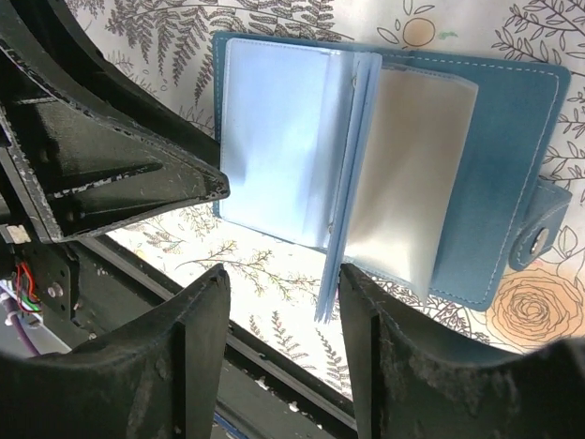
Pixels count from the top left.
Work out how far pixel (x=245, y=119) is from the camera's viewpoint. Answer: In camera coordinates, pixel (x=245, y=119) has a depth of 20.5 centimeters.
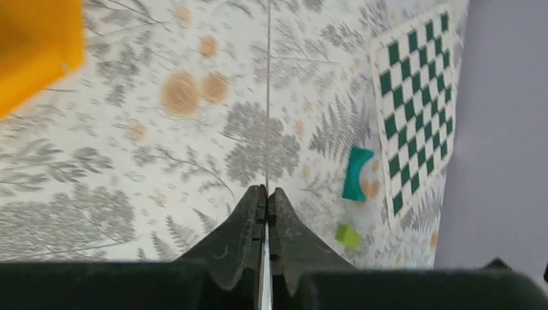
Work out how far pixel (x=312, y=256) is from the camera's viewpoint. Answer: In camera coordinates, pixel (x=312, y=256) has a depth of 8.3 centimeters.
